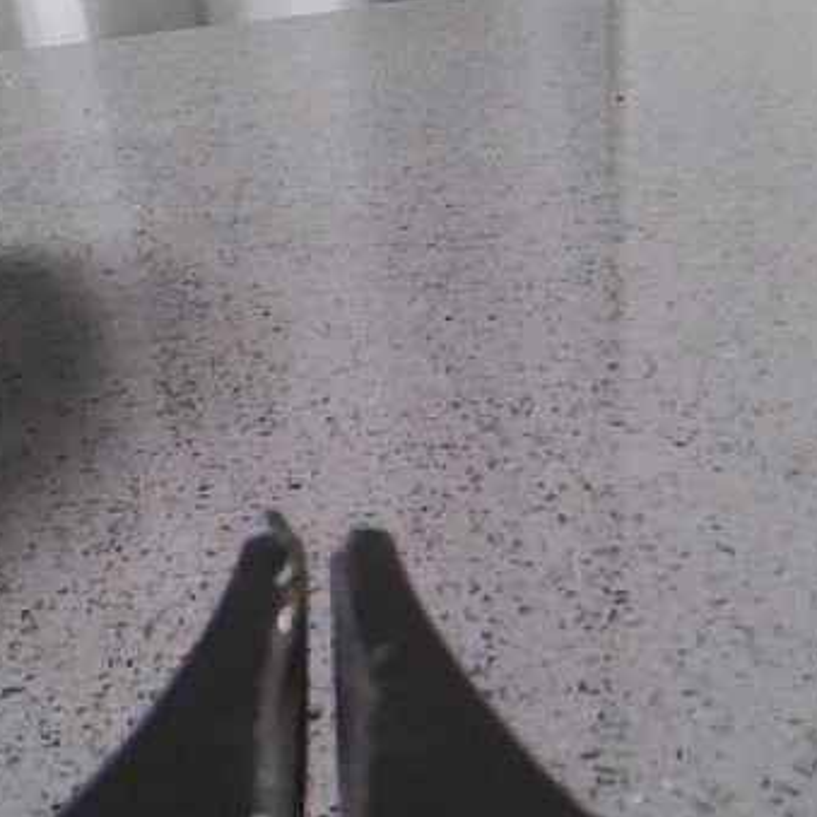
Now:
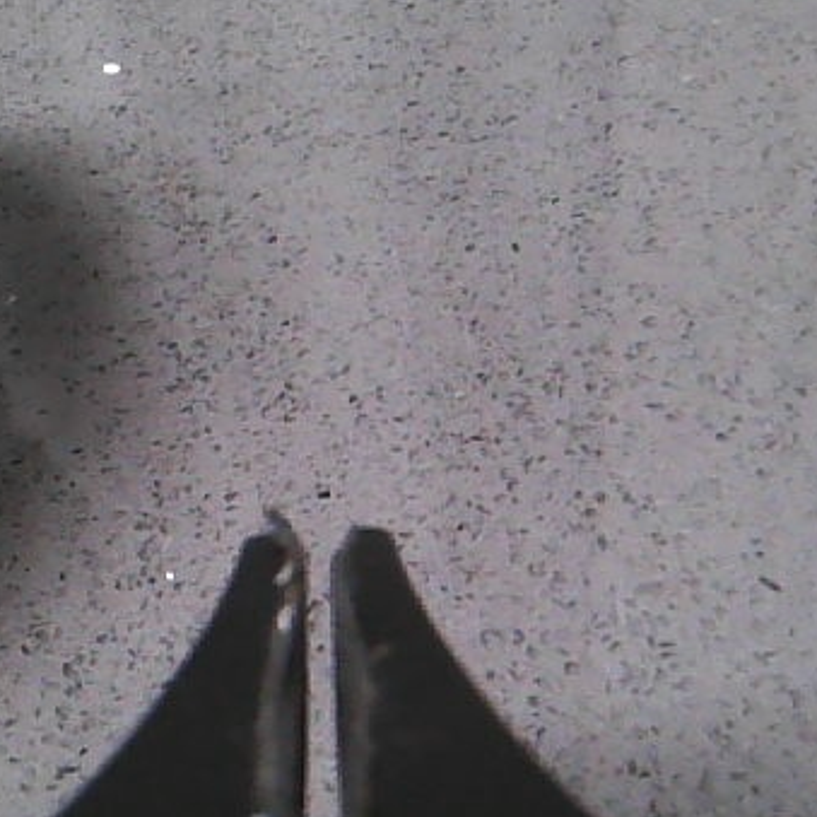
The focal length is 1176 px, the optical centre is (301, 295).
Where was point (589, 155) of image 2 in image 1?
[563, 258]
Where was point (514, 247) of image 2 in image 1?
[490, 317]
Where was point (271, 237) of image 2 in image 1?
[265, 312]
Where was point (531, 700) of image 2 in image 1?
[484, 636]
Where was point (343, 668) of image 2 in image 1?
on the gripper
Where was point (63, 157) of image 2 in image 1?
[83, 263]
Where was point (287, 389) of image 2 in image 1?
[269, 413]
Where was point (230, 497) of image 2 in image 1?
[203, 489]
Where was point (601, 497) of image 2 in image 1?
[562, 487]
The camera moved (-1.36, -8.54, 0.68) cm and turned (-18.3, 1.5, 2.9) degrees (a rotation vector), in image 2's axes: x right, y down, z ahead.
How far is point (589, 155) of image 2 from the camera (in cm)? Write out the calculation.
In image 1: (563, 258)
Lens distortion: small
Corrected for the turn = (563, 258) rotated by (18.3, -1.5, -2.9) degrees = (534, -148)
Shift in y = -148 - 155 = -303 px
Pixels from centre = -148 - 295 = -443 px
Depth = (focal length * move down - pixels from centre * move ahead) / shift = (1176 * (-8.54) - (-443) * 0.68) / (-303) = (-10043.04 - (-301.24)) / (-303) = -9741.8 / (-303) = 32.2 cm
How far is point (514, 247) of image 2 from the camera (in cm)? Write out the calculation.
In image 1: (490, 317)
Lens distortion: small
Corrected for the turn = (490, 317) rotated by (18.3, -1.5, -2.9) degrees = (458, -78)
Shift in y = -78 - 247 = -325 px
Pixels from centre = -78 - 295 = -373 px
Depth = (focal length * move down - pixels from centre * move ahead) / shift = (1176 * (-8.54) - (-373) * 0.68) / (-325) = (-10043.04 - (-253.64)) / (-325) = -9789.4 / (-325) = 30.1 cm
